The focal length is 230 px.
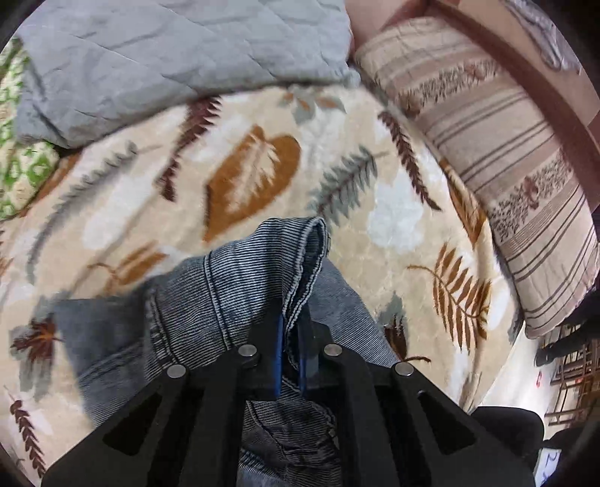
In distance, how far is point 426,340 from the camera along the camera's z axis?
0.20 meters

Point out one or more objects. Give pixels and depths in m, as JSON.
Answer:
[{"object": "leaf-print blanket", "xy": [263, 157], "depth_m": 0.268}]

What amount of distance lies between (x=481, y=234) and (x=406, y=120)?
0.25m

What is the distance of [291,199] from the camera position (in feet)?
0.82

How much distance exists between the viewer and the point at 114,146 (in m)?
0.24

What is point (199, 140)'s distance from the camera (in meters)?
0.26

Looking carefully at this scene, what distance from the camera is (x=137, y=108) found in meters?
0.23

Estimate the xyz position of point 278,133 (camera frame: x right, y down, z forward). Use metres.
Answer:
(-0.014, -0.154, 0.291)

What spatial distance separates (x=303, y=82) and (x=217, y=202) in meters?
0.31

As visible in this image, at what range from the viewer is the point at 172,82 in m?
0.24

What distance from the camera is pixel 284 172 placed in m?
0.27

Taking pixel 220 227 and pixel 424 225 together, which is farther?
pixel 424 225

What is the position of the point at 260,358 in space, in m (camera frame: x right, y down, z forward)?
(-0.010, 0.039, 0.071)

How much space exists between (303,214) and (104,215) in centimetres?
22.9

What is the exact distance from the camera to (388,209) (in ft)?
0.88

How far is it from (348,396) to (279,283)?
65mm

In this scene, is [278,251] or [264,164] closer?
[278,251]

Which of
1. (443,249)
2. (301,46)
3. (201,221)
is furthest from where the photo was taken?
(301,46)
